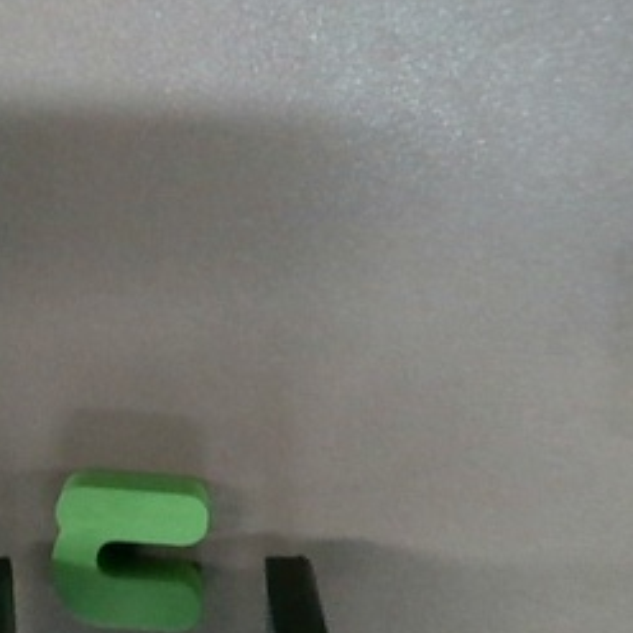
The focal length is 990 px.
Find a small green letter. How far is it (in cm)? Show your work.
Position in the image: (108, 511)
Edge pixels: (122, 629), (136, 473)
Apparent size = √((136 − 122)² + (629 − 473)²) = 157 px
True size ≈ 2.5 cm
Distance = focal length × true size ÷ apparent size = 990 × 2.5 ÷ 157 = 15.8 cm
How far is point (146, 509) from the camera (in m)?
0.15
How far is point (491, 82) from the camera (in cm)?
15.3
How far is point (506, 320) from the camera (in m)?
0.16
